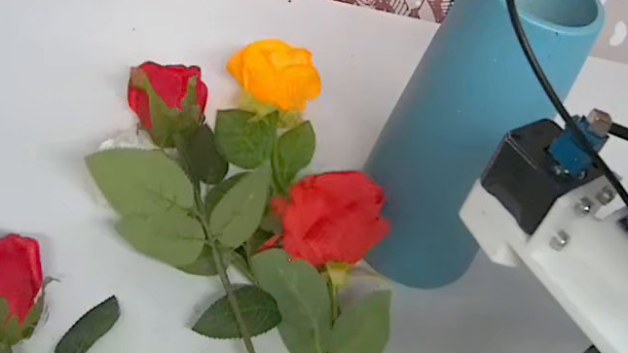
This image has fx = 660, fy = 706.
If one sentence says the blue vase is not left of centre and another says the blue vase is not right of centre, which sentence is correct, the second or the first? the first
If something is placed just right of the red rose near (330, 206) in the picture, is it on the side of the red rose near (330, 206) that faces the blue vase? yes
